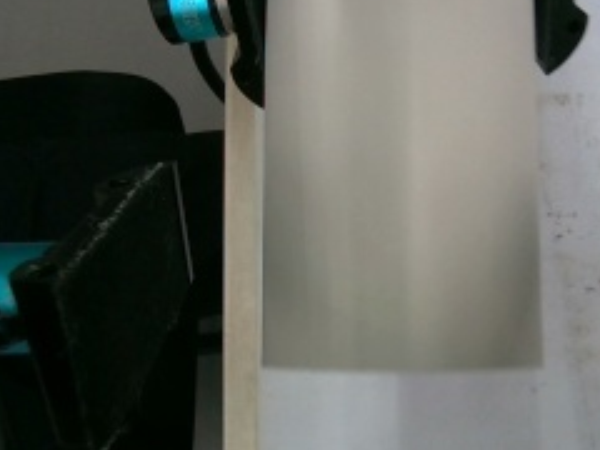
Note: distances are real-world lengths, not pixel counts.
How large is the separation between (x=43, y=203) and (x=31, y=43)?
2.763 ft

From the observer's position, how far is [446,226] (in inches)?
3.86

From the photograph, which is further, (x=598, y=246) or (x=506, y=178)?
(x=598, y=246)

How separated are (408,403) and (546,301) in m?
0.078

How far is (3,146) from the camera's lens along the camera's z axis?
0.458 m

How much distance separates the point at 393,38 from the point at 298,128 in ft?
0.080

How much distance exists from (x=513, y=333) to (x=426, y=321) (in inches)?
0.73

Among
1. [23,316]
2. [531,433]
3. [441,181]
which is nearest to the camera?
[23,316]

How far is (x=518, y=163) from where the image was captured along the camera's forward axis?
10.2 cm

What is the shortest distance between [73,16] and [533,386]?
115.9cm

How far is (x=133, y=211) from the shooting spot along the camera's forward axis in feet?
0.291

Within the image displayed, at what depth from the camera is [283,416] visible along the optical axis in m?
0.238

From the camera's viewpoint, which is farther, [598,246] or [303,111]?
[598,246]

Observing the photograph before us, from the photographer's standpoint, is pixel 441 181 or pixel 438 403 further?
pixel 438 403

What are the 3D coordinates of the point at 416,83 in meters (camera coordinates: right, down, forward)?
(0.021, -0.026, 0.097)

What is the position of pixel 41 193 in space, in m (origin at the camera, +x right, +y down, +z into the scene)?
(-0.189, -0.023, 0.423)

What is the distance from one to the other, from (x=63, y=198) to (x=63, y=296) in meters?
0.378

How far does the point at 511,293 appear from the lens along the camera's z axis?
0.335 ft

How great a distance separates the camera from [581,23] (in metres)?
0.125

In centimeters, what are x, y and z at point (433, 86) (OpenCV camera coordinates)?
(2.5, -2.5, 9.7)

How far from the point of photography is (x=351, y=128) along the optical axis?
0.328 ft

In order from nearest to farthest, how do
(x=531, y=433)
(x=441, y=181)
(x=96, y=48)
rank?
(x=441, y=181) < (x=531, y=433) < (x=96, y=48)

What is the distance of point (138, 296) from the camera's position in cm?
9.0
